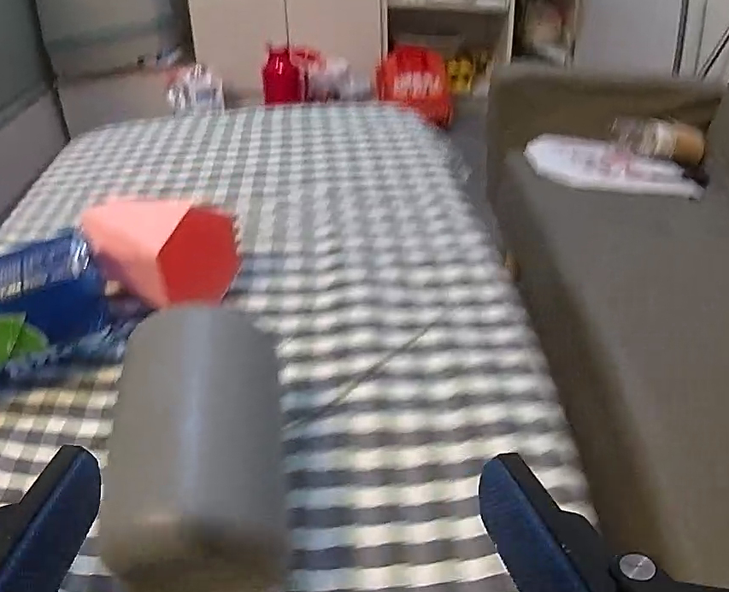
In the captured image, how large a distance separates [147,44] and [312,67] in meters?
0.66

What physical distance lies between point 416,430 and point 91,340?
17.6 centimetres

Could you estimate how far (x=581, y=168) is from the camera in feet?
2.99

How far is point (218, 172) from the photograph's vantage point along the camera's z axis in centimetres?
44.8

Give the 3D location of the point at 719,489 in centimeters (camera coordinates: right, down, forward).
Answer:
(37.4, 19.1, 42.7)

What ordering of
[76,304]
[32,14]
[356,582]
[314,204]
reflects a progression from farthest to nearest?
[32,14], [314,204], [76,304], [356,582]

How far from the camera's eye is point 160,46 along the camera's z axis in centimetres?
165.6

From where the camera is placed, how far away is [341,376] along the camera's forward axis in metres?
0.27

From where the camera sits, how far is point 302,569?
7.48 inches

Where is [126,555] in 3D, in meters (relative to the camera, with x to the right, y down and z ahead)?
(-0.074, 0.084, 0.142)

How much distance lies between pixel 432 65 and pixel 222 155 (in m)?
1.44

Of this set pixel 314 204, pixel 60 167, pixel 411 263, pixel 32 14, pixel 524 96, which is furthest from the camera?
pixel 32 14

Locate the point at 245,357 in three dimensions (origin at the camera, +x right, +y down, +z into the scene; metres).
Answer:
(-0.046, 0.024, 0.200)

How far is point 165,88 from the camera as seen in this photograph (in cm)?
174.6

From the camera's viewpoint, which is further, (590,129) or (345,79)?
(345,79)

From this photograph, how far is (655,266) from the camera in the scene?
700 mm

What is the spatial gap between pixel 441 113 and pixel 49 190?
151.3cm

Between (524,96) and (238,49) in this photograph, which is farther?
(238,49)

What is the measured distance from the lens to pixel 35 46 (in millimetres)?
1571

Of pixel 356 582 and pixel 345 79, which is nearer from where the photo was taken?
pixel 356 582

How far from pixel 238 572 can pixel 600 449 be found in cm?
52.8

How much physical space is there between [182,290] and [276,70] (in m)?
1.40

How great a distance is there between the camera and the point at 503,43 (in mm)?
1876
